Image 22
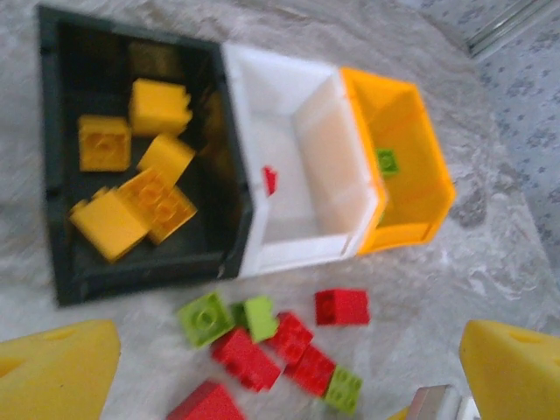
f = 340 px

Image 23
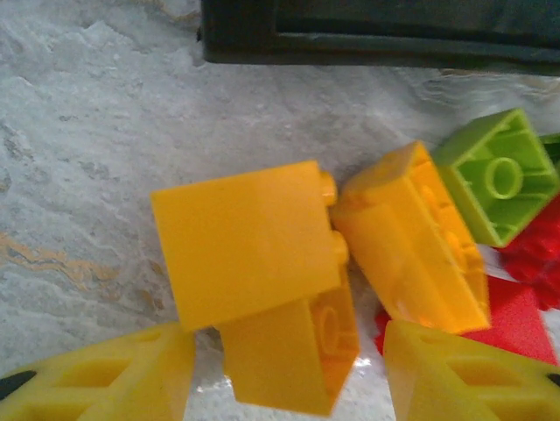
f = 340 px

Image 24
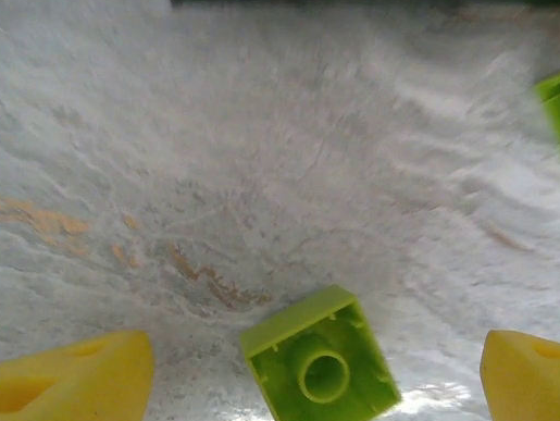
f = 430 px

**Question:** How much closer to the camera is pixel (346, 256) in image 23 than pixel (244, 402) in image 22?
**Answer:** 7.1 inches.

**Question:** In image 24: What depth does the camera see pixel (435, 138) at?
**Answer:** 5.4 inches.

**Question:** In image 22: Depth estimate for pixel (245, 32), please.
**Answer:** 15.6 inches.

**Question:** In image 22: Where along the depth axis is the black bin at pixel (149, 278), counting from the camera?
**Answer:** 9.0 inches.

